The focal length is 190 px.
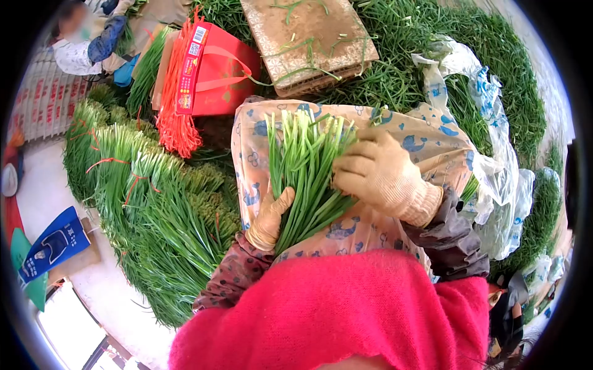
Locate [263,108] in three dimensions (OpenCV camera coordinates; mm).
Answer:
(-56, -158, 354)

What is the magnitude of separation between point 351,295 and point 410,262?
107 mm

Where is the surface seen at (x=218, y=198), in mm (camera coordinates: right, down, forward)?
(-244, 40, 604)

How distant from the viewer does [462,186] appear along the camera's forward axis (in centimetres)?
29.6

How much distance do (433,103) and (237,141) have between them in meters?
0.610

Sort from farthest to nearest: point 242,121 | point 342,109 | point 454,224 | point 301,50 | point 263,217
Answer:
point 301,50 → point 342,109 → point 242,121 → point 263,217 → point 454,224

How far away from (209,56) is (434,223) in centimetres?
60.9

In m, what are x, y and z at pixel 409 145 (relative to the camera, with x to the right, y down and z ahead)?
(0.269, -0.095, 0.362)

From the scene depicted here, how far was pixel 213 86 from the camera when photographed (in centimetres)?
44.0

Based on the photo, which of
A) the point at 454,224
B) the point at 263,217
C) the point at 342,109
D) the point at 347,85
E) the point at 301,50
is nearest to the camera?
the point at 454,224

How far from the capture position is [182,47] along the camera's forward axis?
359mm

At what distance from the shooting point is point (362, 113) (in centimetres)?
39.0

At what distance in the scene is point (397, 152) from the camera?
0.658 feet

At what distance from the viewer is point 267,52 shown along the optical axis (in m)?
0.455

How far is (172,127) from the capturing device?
0.432m

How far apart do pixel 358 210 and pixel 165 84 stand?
58.6cm

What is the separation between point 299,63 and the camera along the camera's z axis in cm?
45.4

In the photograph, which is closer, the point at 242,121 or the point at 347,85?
the point at 242,121

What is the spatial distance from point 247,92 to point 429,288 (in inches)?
31.98

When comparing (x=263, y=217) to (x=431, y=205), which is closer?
(x=431, y=205)

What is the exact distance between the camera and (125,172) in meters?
0.466

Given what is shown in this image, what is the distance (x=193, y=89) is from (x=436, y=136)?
2.025 ft

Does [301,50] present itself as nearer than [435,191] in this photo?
No
